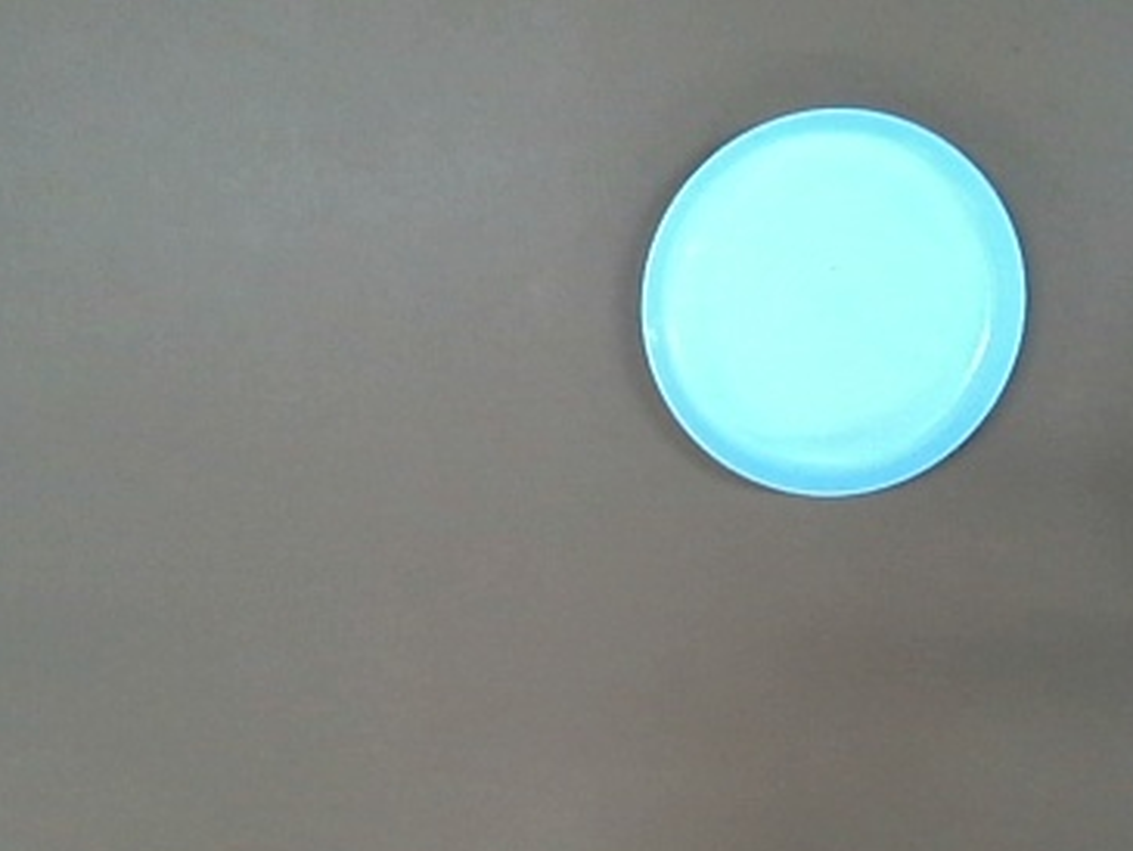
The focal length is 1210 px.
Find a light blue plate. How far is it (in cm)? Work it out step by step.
Pixel: (833, 277)
Edge pixels: (833, 110), (833, 495)
Size in pixels = 495 - 110 = 385 px
Physical size ≈ 18.4 cm
Distance from the camera = focal length · physical size / size in pixels = 1210 · 18.4 / 385 = 57.8 cm
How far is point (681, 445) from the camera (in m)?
0.622
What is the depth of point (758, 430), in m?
0.612
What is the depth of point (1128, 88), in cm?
57.0
